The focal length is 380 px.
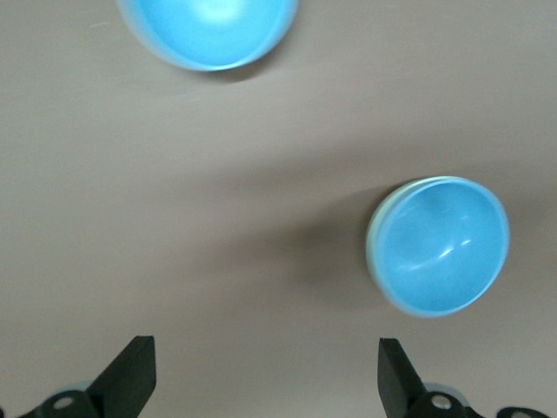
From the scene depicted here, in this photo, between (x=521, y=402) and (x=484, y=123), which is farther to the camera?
(x=521, y=402)

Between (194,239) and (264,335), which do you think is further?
(264,335)

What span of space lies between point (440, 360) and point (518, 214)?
0.199 m

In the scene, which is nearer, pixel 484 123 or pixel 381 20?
pixel 381 20

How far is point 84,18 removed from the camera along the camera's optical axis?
35.0 centimetres

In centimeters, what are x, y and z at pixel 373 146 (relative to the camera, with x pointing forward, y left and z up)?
(39.0, -9.9, 6.6)

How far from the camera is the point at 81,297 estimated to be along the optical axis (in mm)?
414

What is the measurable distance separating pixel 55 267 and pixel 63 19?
0.802 feet

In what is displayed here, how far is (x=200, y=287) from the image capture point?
16.45 inches

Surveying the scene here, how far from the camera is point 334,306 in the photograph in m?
0.432

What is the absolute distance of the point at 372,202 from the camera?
0.406 m

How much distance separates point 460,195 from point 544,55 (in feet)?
0.555

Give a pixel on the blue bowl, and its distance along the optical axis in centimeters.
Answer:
[441, 248], 41.5 centimeters

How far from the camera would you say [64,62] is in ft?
1.175

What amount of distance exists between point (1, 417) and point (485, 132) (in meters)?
0.434

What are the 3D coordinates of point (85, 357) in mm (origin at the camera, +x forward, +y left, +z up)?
(431, 216, -167)

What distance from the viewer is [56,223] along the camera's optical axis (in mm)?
394

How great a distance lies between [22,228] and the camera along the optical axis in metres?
0.393
